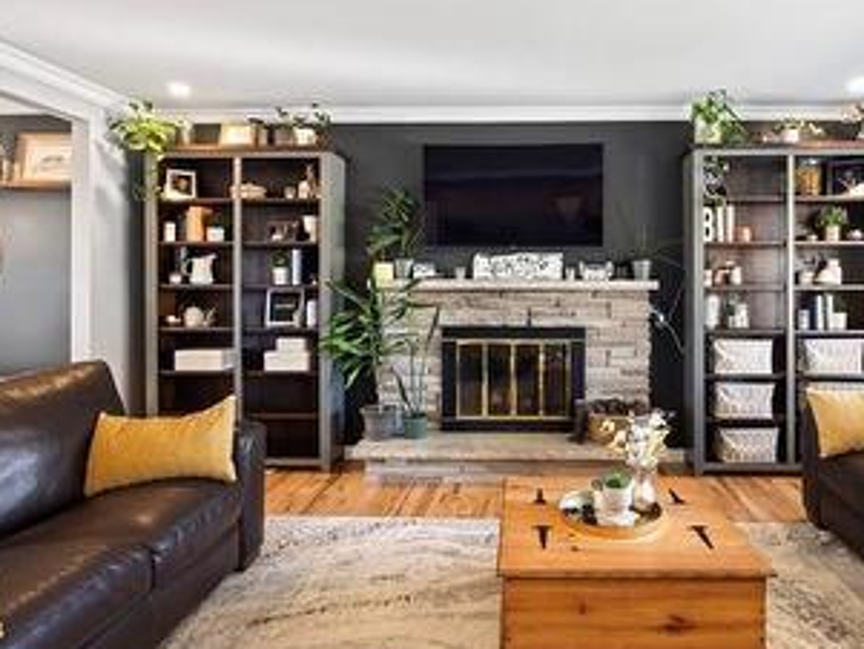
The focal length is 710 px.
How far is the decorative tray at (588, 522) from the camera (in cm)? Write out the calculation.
Endpoints: (559, 507), (660, 527)
Physical span ~ 34.8 cm
Span in pixels = sqrt((660 - 559)**2 + (527 - 507)**2) = 103 px
Distance from the camera = focal length * physical span / span in pixels = 710 * 34.8 / 103 = 239.9 cm
